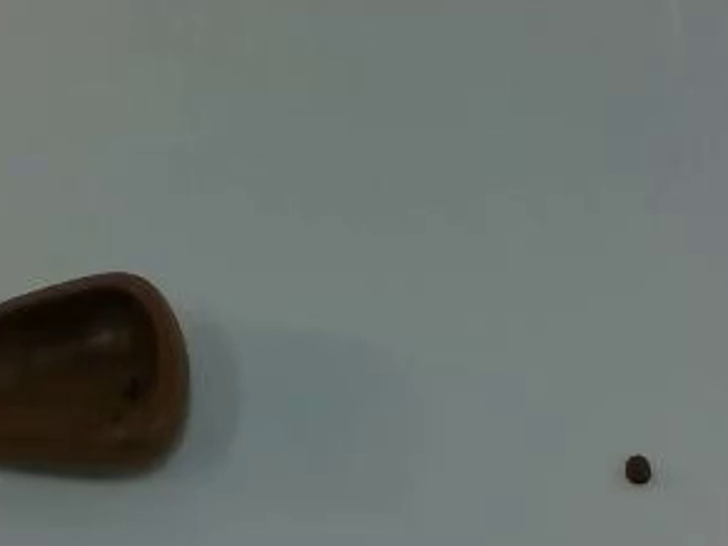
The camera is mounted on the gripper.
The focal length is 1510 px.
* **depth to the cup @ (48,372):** 49.8 cm
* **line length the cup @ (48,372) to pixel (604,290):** 19.4 cm
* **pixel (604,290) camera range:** 53.8 cm
